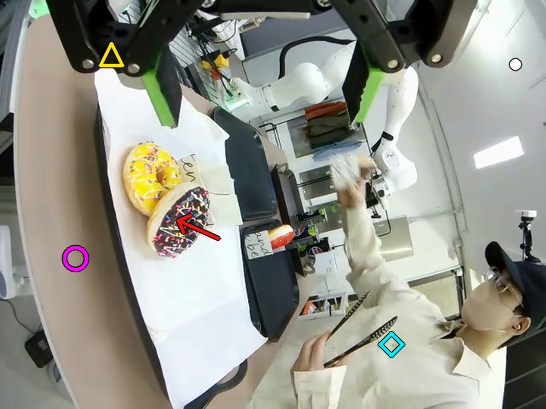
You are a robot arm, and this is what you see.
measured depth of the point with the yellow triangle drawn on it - 8.5 cm
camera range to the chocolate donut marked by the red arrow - 31.7 cm
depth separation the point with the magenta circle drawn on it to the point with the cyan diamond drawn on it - 35.6 cm
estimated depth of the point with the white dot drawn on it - 216.4 cm
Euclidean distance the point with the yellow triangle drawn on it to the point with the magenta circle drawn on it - 22.9 cm
